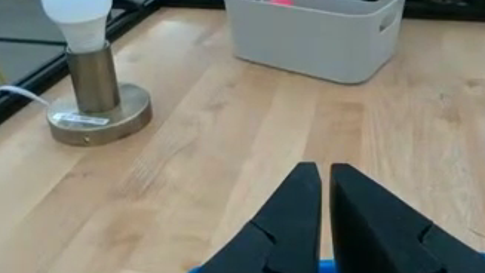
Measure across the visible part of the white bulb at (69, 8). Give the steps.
Actual size ≈ 5.4 cm
Opposite edges: (43, 8), (110, 8)
Size in the image = 110 - 43 = 67 px
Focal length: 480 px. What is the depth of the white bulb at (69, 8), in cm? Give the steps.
Distance from the camera = focal length × actual size / size in the image = 480 × 5.4 / 67 = 38.7 cm
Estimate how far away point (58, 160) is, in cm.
41.6
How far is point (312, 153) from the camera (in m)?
0.42
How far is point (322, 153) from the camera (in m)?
0.42
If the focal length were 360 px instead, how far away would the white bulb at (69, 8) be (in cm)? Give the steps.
Distance from the camera = focal length × actual size / size in the image = 360 × 5.4 / 67 = 29.0 cm
